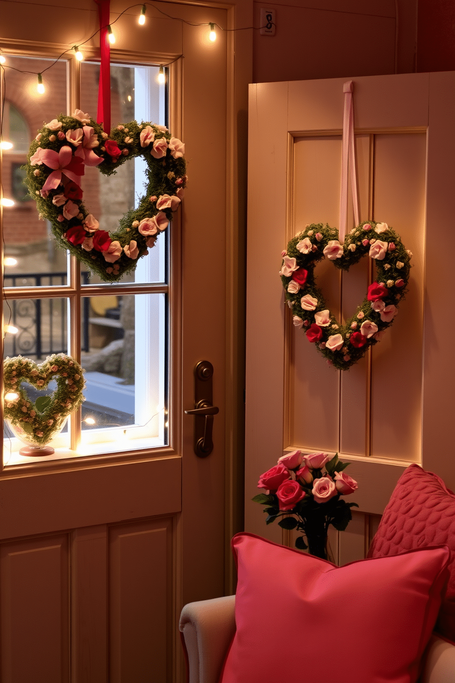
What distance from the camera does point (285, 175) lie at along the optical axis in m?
1.95

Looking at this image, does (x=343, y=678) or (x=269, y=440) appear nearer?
(x=343, y=678)

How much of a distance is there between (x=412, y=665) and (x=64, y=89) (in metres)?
1.64

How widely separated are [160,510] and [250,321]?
0.64 metres

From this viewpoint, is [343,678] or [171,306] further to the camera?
[171,306]

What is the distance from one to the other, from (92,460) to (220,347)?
0.52 metres

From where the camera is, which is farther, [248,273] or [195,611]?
[248,273]

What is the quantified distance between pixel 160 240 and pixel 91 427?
60 cm

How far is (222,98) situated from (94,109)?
393mm

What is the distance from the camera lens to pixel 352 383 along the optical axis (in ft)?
6.44

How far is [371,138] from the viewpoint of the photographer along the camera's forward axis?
6.22 feet

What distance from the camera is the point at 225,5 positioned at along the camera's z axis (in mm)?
1968

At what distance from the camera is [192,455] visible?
81.4 inches

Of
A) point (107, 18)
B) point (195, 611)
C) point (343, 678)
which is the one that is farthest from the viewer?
point (107, 18)

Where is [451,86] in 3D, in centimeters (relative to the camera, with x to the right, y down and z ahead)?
(62, -70, 183)

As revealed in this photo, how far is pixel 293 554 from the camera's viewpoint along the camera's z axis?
4.71 ft

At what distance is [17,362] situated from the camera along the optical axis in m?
1.82

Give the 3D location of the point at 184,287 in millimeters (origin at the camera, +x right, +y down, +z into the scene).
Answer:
(-129, -164, 2000)

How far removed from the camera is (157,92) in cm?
194

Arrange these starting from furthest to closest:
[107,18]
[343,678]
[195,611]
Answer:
[107,18]
[195,611]
[343,678]

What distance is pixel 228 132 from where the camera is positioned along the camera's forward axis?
6.62 ft

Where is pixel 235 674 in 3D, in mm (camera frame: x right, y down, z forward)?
(17, 687, 1366)

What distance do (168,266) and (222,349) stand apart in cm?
31
